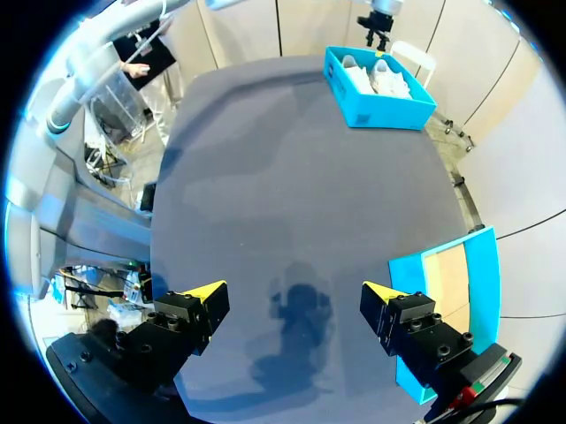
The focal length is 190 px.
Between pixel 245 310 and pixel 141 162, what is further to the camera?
pixel 141 162

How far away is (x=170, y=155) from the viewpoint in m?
0.515

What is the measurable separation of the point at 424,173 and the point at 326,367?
24.11 inches

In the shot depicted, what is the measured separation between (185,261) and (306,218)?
0.333 metres

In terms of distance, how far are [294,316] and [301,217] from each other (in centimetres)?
23.2

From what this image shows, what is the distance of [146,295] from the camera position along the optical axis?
2.547 ft

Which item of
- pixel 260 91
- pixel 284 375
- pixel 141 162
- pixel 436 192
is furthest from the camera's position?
pixel 141 162

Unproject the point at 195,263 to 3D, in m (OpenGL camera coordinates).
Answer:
(-0.255, -0.117, -0.413)

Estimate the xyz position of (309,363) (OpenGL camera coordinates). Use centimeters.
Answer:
(3.2, -34.5, -33.9)

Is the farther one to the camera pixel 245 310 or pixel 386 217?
pixel 386 217

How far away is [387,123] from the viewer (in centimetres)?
49.6

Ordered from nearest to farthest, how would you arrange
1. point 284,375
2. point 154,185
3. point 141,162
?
point 284,375, point 154,185, point 141,162

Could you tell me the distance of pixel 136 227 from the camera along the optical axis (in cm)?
61.5

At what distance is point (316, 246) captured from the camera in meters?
0.421

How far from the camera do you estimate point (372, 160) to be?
0.485 m

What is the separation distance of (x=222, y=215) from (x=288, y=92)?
0.506m

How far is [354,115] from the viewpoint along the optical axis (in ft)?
1.535

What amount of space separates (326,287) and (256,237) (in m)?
0.199

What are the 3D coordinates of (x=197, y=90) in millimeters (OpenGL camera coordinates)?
(-455, 590, -627)

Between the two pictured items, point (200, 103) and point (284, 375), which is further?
point (200, 103)

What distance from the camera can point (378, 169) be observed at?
0.476 m

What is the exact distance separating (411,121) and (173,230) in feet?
2.676

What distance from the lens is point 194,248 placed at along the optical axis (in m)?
0.424
